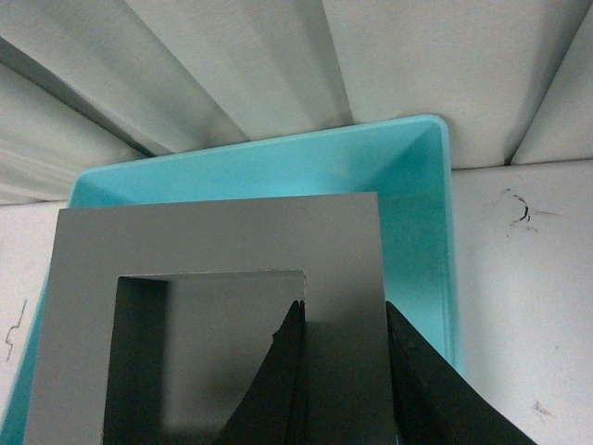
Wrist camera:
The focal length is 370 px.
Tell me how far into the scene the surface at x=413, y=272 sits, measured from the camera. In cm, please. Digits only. 29.6
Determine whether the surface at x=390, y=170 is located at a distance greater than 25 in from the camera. no
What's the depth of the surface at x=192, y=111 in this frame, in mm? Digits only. 260
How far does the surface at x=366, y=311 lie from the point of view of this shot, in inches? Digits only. 3.4
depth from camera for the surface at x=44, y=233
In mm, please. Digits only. 491
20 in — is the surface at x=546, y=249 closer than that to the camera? yes
